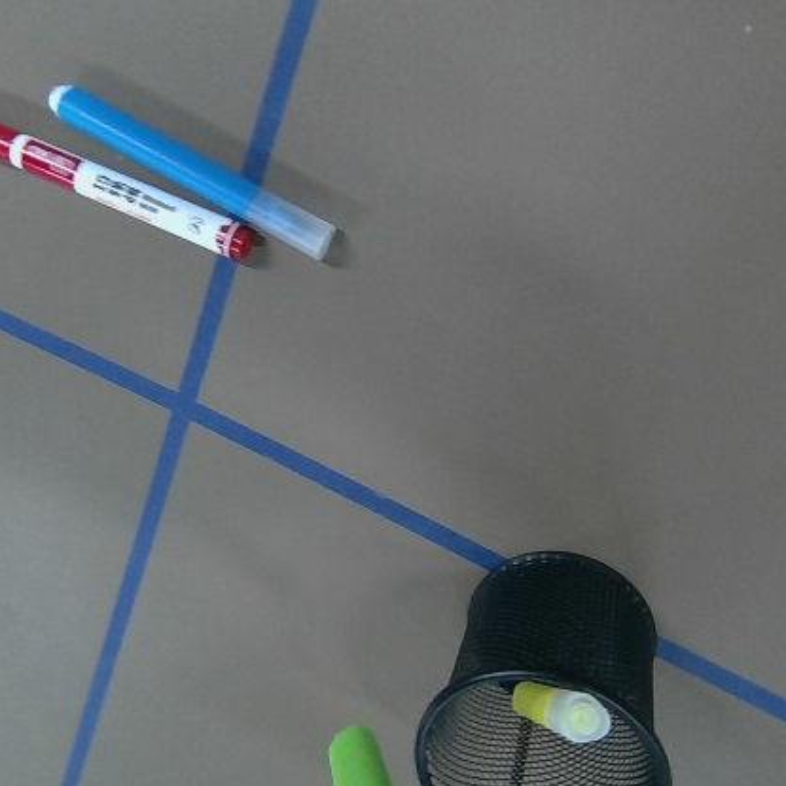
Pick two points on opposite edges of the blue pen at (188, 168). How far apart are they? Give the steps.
Actual span ≈ 13.5 cm
Edge pixels: (50, 93), (328, 244)
Span in pixels = √((328 − 50)² + (244 − 93)²) = 316 px
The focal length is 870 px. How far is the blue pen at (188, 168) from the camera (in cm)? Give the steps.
Depth = focal length × actual span ÷ span in pixels = 870 × 13.5 ÷ 316 = 37.2 cm
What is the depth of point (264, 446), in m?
0.410
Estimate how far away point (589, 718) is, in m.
0.307
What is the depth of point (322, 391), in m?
0.390
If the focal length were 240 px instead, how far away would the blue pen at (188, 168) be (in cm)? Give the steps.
Depth = focal length × actual span ÷ span in pixels = 240 × 13.5 ÷ 316 = 10.3 cm
